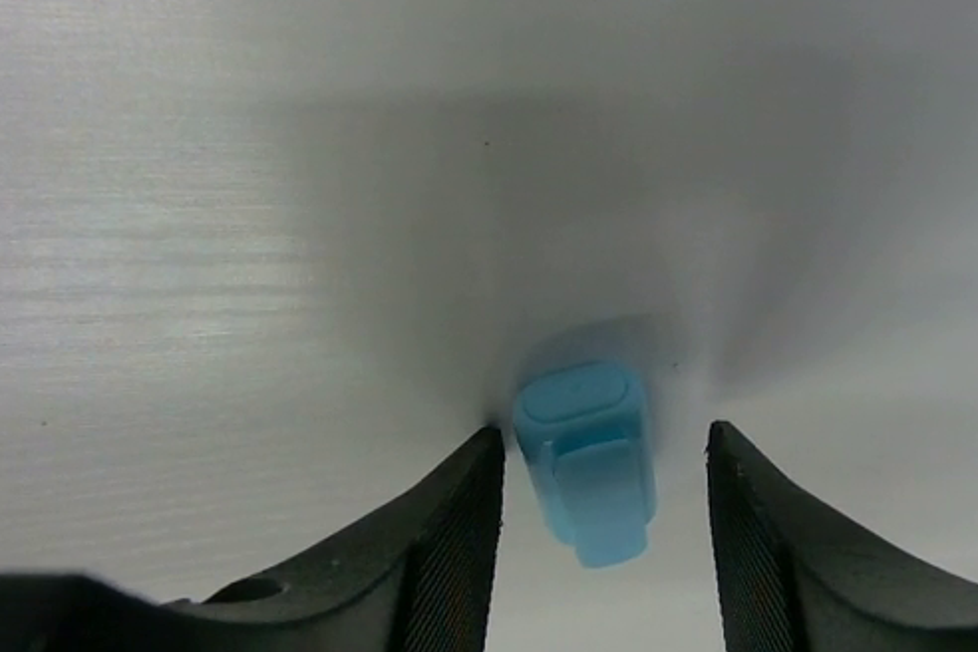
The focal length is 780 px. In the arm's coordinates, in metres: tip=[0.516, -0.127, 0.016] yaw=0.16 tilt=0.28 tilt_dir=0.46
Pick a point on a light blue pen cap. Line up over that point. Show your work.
Light blue pen cap: at (581, 420)
Going straight down, the gripper lands at: (598, 437)
Gap right in the image ~ -0.005 m
Gap up in the image ~ 0.015 m
Image right, in the arm's axes = (cos(yaw), sin(yaw)) = (cos(0.16), sin(0.16)) = (0.987, 0.159)
Image up, in the arm's axes = (-sin(yaw), cos(yaw)) = (-0.159, 0.987)
Move = gap right * image right + gap up * image up = -0.005 * (0.987, 0.159) + 0.015 * (-0.159, 0.987) = (-0.007, 0.014) m
Target = tip + move = (0.516, -0.127) + (-0.007, 0.014) = (0.509, -0.113) m
Length of the move = sqrt((-0.007)**2 + 0.014**2) = 0.016 m
Lined up to begin with (within 0.02 m)? 0.016 < 0.02, so yes
